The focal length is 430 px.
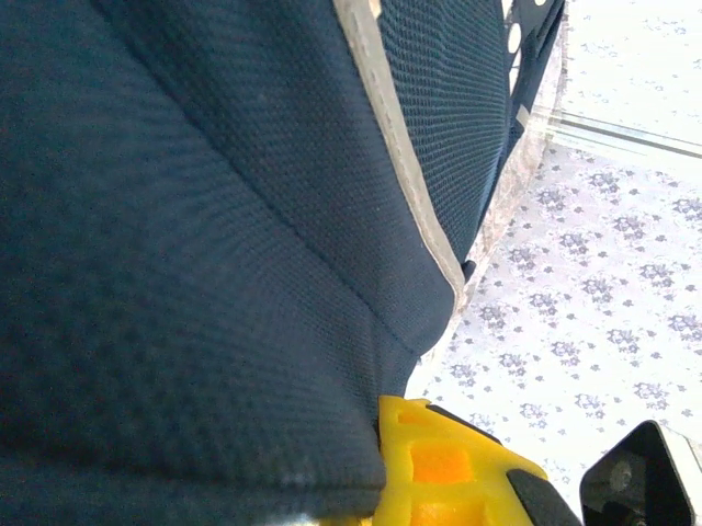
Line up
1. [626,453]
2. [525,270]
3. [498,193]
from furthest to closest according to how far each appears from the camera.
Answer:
[525,270]
[498,193]
[626,453]

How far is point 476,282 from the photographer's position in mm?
688

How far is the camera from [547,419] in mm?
678

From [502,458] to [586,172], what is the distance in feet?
2.597

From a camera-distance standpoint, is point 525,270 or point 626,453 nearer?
point 626,453

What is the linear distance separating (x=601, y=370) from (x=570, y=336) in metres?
0.066

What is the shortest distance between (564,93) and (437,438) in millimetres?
734

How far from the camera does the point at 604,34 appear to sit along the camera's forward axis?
1.716ft

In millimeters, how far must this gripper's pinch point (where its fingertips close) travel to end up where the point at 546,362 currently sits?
689

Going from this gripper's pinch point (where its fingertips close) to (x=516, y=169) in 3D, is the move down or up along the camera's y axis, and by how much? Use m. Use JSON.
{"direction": "up", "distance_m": 0.166}

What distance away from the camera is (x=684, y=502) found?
11.7 centimetres

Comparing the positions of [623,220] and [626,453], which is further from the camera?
[623,220]

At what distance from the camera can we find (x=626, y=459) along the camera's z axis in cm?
14.5

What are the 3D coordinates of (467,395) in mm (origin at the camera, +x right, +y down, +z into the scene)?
(191, 225, 736)

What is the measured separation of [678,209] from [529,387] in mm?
364

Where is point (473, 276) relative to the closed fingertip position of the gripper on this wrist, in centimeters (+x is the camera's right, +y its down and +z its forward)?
(18.0, -1.5, 57.4)

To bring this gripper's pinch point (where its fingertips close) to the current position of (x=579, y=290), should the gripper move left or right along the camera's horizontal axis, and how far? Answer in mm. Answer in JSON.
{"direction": "right", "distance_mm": 363}

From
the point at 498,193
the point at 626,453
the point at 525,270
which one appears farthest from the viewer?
the point at 525,270

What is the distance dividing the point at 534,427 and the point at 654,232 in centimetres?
36.3

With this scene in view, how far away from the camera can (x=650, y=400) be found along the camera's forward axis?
2.065 ft

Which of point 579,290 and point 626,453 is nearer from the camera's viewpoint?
point 626,453

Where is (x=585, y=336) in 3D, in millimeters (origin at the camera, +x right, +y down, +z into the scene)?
(364, 117, 681)

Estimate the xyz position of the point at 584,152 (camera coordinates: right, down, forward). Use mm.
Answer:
(398, -194, 747)

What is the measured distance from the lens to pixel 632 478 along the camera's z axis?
0.139 metres

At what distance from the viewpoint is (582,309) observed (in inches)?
27.19

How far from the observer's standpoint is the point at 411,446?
0.230 ft

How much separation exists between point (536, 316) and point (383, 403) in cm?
69.9
